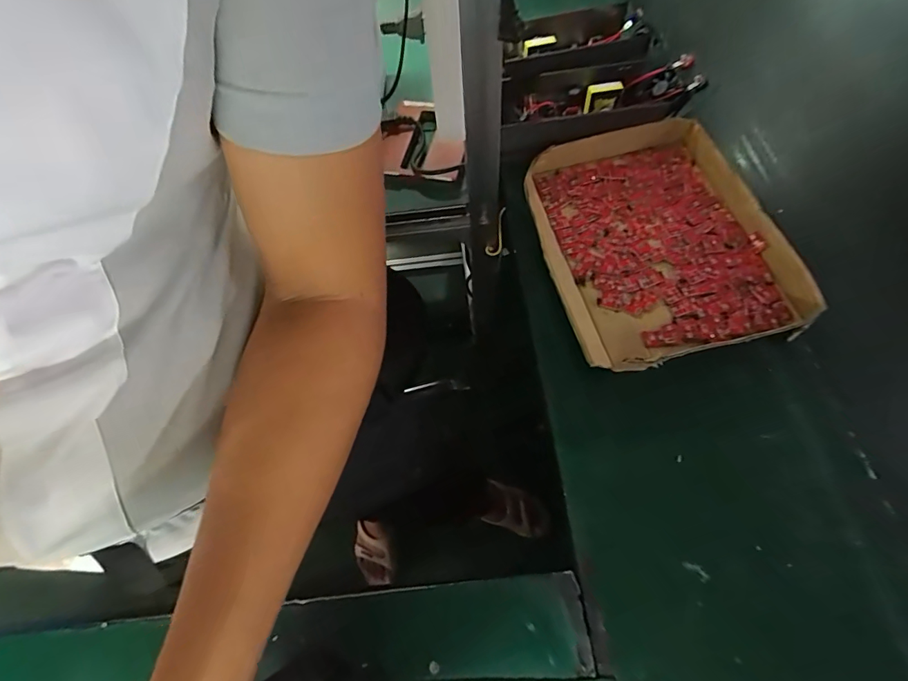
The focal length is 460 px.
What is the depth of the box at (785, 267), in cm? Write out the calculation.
Endpoints: (557, 294), (786, 237)
Physical size ≈ 28.0 cm
Size in the image = √((786 - 557)² + (294 - 237)²) = 236 px
Distance = focal length × physical size / size in the image = 460 × 28.0 / 236 = 54.6 cm
